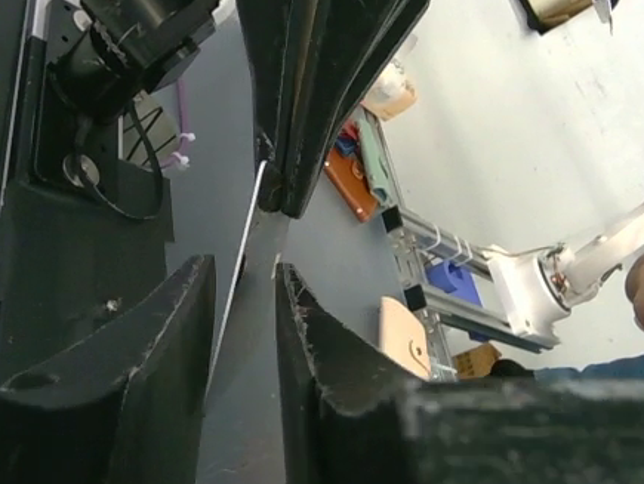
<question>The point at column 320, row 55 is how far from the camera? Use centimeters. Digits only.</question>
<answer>13</answer>
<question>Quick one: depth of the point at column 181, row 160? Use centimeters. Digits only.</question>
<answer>52</answer>
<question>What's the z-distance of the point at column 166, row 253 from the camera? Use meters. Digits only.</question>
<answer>0.46</answer>
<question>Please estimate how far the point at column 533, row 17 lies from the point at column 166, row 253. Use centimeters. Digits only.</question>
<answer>250</answer>
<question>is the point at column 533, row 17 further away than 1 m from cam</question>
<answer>yes</answer>
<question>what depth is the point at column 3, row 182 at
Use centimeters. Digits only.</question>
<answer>37</answer>
